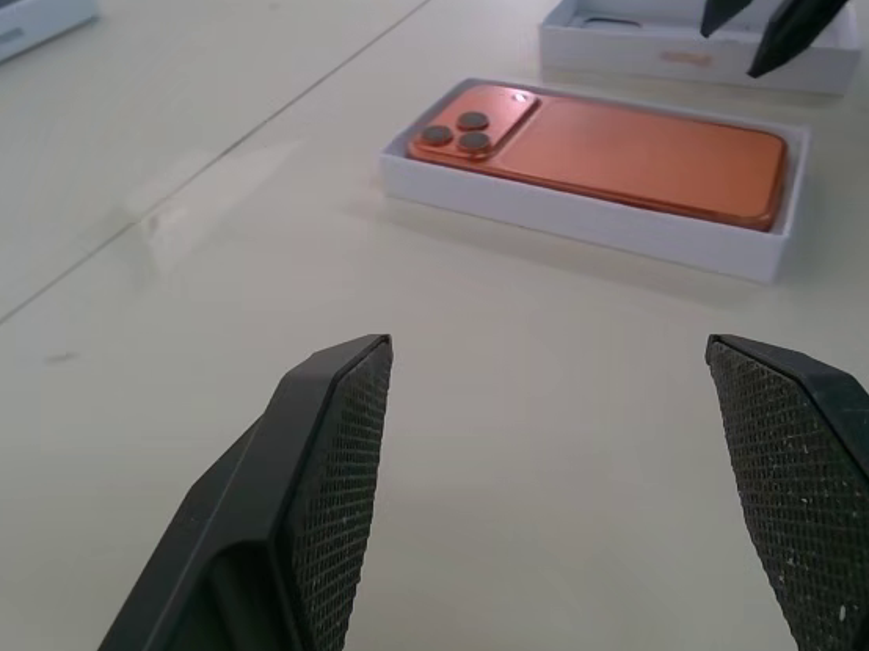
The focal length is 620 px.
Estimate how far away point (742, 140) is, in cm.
27.2
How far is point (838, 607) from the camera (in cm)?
6.6
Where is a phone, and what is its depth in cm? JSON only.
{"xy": [574, 145], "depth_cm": 27.7}
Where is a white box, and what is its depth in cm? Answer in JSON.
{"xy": [714, 247], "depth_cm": 23.8}
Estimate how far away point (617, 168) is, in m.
0.261
